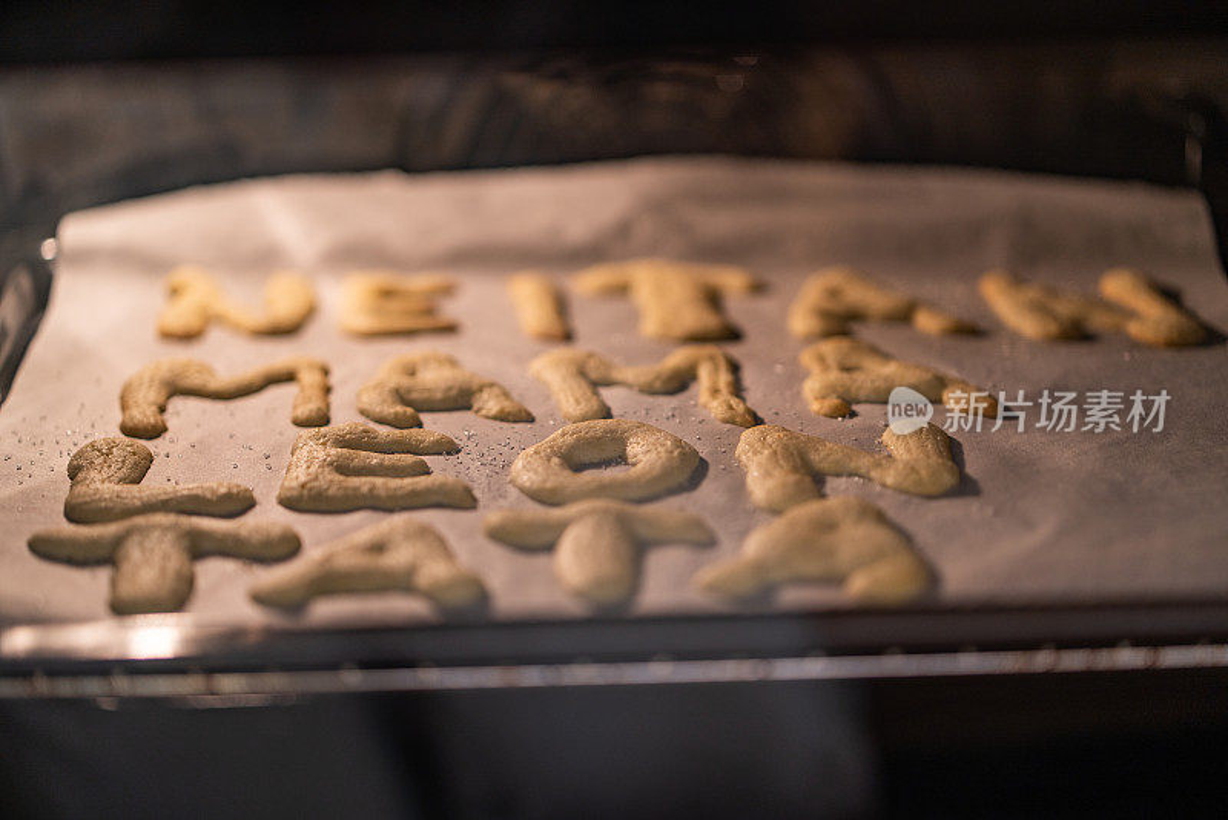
Prompt: Measure the letter o cookie at (x=597, y=449) to the letter a cookie at (x=376, y=567), straight line. Answer in a sentence.
Response: The segment joining the letter o cookie at (x=597, y=449) and the letter a cookie at (x=376, y=567) has a length of 10.0 centimetres.

Prompt: Check: the letter-shaped cookie at (x=161, y=553) nearer than 40 centimetres to camera? True or false?
Response: false

Prompt: Is the camera closer to the letter o cookie at (x=597, y=449) than to the letter a cookie at (x=376, y=567)? True or false?
Response: false

